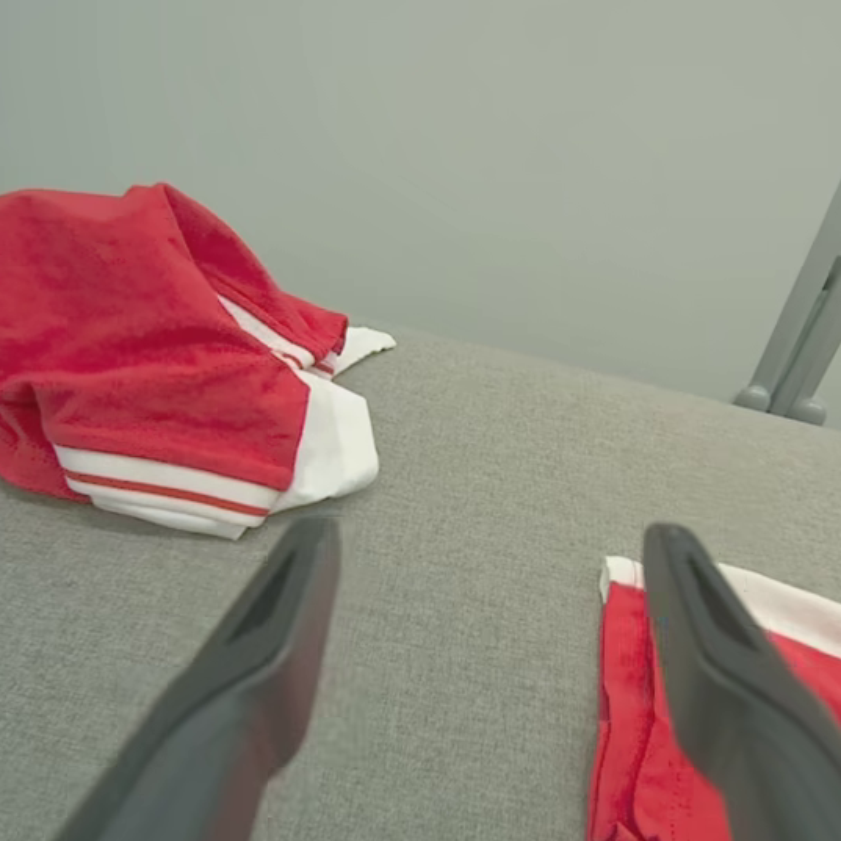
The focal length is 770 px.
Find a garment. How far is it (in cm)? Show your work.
Location: (96, 307)
Edge pixels: (82, 500), (162, 186)
Apparent size = √((162 - 82)² + (500 - 186)²) = 324 px
Physical size ≈ 12.2 cm
Depth = focal length × physical size / apparent size = 770 × 12.2 / 324 = 29.0 cm
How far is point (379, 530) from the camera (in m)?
0.318
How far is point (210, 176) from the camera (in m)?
0.805
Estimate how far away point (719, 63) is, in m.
0.703
